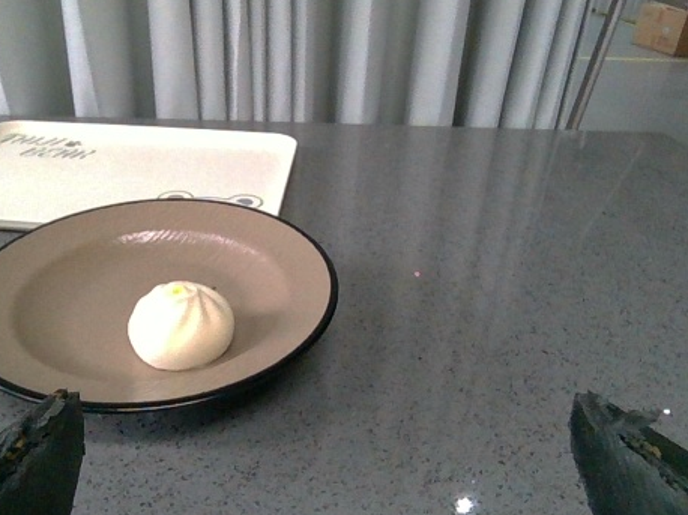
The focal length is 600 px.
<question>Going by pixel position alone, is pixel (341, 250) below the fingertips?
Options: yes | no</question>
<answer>no</answer>
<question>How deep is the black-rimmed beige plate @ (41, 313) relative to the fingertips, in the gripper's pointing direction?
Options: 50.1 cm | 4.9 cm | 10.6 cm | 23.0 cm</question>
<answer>23.0 cm</answer>
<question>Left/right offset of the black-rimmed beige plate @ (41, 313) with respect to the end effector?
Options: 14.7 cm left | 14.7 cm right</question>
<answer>14.7 cm left</answer>
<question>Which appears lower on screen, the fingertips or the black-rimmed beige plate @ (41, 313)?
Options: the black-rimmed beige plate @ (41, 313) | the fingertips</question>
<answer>the fingertips</answer>
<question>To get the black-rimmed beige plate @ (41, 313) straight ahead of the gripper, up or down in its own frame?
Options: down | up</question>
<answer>down</answer>
